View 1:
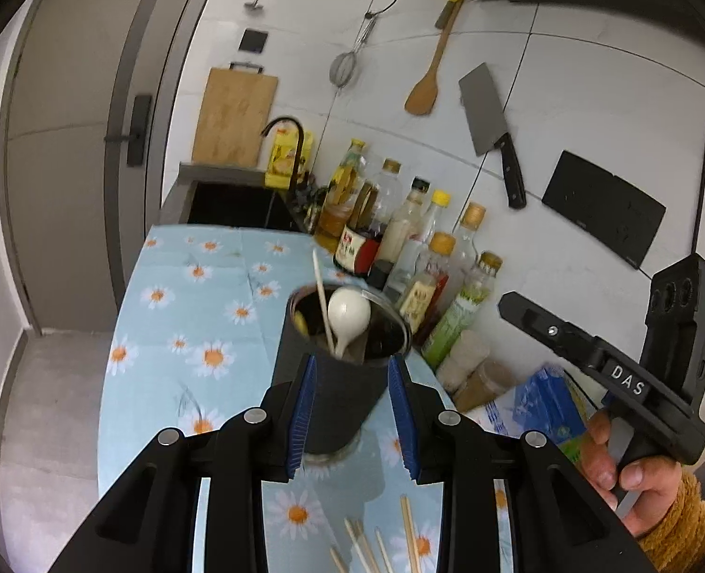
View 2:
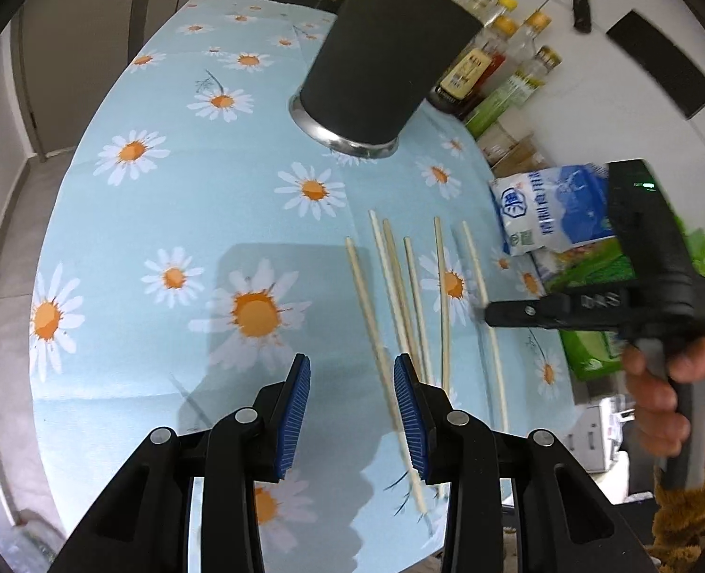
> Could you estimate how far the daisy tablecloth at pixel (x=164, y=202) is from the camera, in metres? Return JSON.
{"estimate_m": 0.153}
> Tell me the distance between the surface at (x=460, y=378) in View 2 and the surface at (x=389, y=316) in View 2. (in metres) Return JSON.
{"estimate_m": 0.072}
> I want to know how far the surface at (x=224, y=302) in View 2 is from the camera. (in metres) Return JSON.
{"estimate_m": 0.149}
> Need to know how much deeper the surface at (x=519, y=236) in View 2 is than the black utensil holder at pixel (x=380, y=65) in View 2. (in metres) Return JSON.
{"estimate_m": 0.118}
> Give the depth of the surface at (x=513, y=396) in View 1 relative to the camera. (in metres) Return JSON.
{"estimate_m": 0.315}
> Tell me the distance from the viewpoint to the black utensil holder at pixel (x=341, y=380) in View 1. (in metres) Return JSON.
{"estimate_m": 0.199}
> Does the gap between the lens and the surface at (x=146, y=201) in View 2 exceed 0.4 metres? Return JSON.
{"estimate": false}
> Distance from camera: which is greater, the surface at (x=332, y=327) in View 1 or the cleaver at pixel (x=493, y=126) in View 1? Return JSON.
{"estimate": "cleaver at pixel (x=493, y=126) in View 1"}
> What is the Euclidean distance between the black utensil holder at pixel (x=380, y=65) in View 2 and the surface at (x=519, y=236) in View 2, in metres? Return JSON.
{"estimate_m": 0.230}
